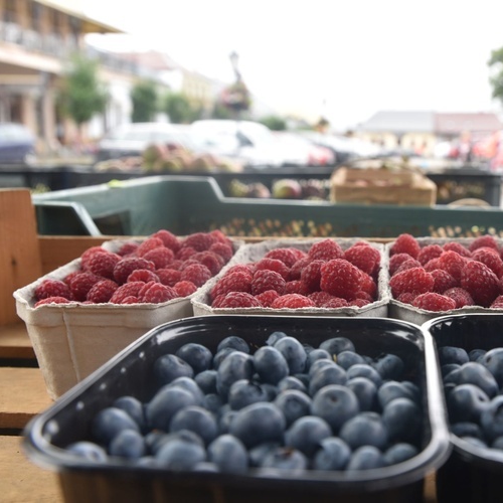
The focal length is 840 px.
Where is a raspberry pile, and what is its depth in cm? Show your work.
Location: (141, 270)
Opposite edges: (34, 294), (233, 249)
Apparent span = √((233 - 34)² + (294 - 249)²) = 204 px
Physical span ≈ 10.6 cm
Distance = focal length · physical span / apparent span = 840 · 10.6 / 204 = 43.6 cm
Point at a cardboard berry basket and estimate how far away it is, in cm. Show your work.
Location: (88, 328)
Opposite edges: (33, 346), (242, 243)
Apparent span = √((242 - 33)² + (346 - 243)²) = 233 px
Physical span ≈ 10.7 cm
Distance = focal length · physical span / apparent span = 840 · 10.7 / 233 = 38.6 cm
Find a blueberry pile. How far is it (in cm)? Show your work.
Location: (266, 410)
Opposite edges: (69, 447), (420, 401)
Apparent span = √((420 - 69)² + (447 - 401)²) = 354 px
Physical span ≈ 12.1 cm
Distance = focal length · physical span / apparent span = 840 · 12.1 / 354 = 28.7 cm
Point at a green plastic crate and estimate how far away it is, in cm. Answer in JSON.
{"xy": [334, 221], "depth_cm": 67.8}
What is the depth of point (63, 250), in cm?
51.6
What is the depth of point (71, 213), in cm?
56.3
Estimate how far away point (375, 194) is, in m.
0.788
